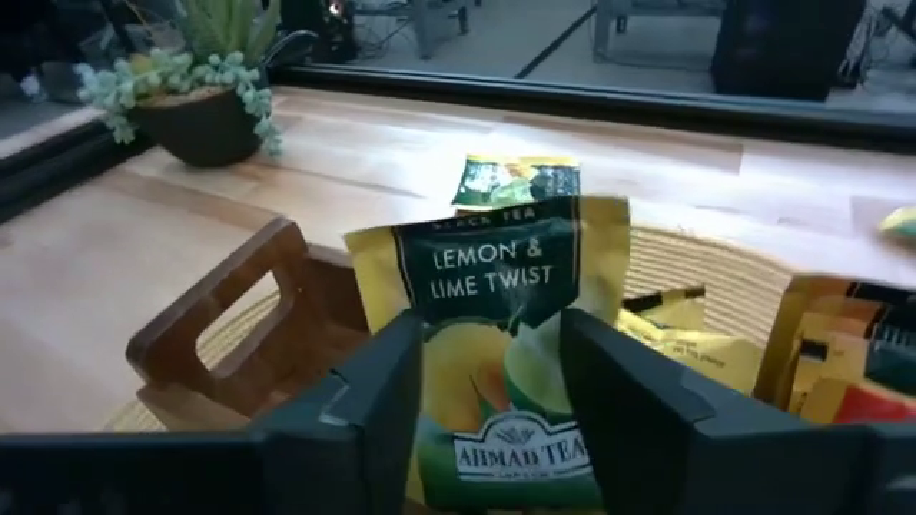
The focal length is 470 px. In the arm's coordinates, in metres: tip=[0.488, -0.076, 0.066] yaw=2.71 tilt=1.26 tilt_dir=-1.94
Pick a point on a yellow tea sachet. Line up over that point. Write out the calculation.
Yellow tea sachet: at (493, 344)
Going straight down, the gripper lands at: (501, 333)
Gap right in the image ~ -0.002 m
Gap up in the image ~ -0.008 m
Image right, in the arm's axes = (cos(yaw), sin(yaw)) = (cos(2.71), sin(2.71)) = (-0.908, 0.418)
Image up, in the arm's axes = (-sin(yaw), cos(yaw)) = (-0.418, -0.908)
Move = gap right * image right + gap up * image up = -0.002 * (-0.908, 0.418) + (-0.008) * (-0.418, -0.908) = (0.005, 0.006) m
Goal = tip + move = (0.488, -0.076) + (0.005, 0.006) = (0.493, -0.070) m
Distance to move = sqrt(0.005**2 + 0.006**2) = 0.008 m
Lined up already (within 0.02 m)? 0.008 < 0.02, so yes
